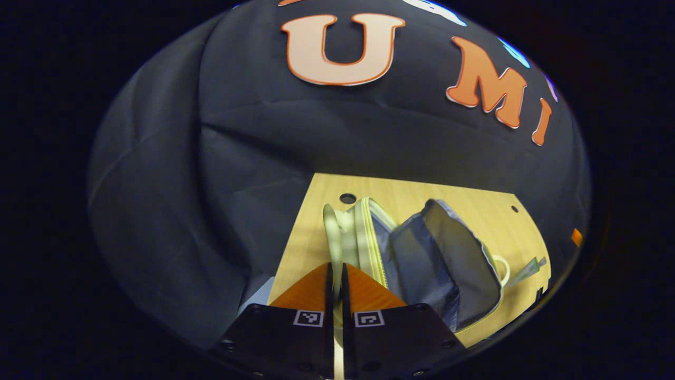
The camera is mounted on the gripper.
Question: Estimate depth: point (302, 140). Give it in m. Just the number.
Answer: 0.47

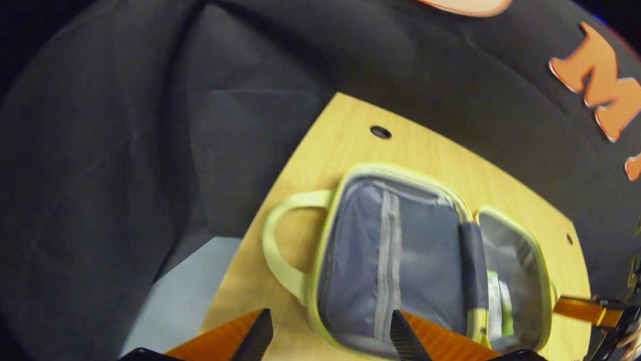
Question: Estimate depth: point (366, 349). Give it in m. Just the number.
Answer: 0.18

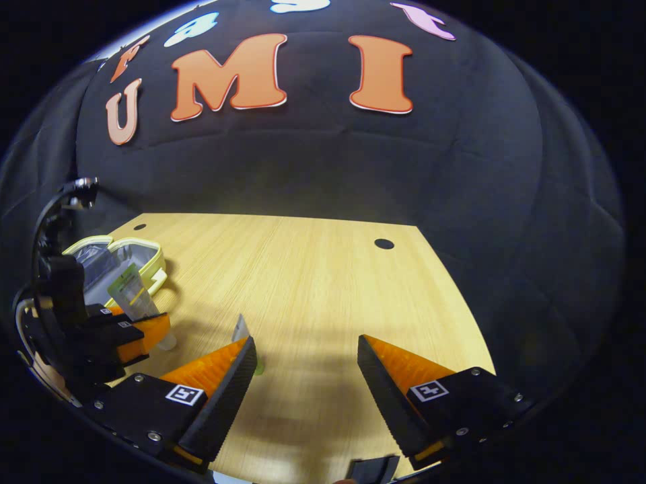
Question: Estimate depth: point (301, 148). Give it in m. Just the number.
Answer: 0.51

